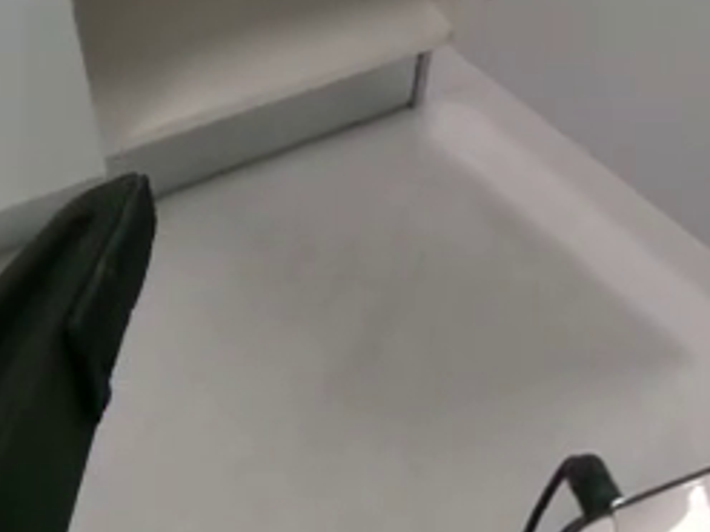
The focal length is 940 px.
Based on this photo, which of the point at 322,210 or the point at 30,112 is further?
the point at 322,210

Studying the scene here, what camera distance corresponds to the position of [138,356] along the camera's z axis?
82.0 centimetres

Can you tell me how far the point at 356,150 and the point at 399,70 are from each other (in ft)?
0.315

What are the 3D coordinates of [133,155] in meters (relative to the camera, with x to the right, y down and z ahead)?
(-0.196, -0.099, 0.864)

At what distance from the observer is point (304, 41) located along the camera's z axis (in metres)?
0.902

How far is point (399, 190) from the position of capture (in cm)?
96.0

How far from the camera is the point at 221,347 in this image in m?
0.828

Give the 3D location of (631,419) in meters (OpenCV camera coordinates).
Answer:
(0.243, 0.134, 0.800)

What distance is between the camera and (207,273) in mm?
879

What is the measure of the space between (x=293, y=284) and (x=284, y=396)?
11.8 centimetres

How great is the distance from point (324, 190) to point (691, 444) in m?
0.429

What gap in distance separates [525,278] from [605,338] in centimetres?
9.7

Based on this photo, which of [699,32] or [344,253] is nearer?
[699,32]

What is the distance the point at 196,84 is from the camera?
854 millimetres

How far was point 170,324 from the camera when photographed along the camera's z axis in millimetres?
841

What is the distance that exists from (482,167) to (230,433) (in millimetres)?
399

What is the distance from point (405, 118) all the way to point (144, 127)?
1.044 feet

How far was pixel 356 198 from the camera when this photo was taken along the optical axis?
94.8 centimetres

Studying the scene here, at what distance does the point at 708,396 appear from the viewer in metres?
0.818

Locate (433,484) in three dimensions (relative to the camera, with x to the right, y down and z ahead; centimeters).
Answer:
(6.6, 17.7, 75.5)
